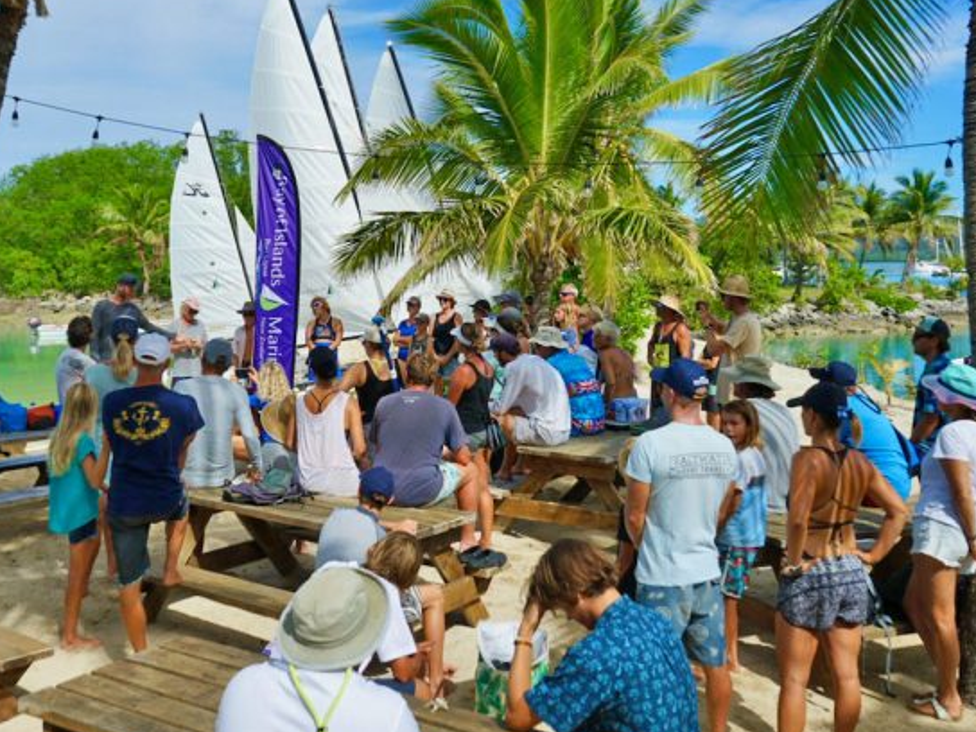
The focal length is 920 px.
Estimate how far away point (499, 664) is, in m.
3.467
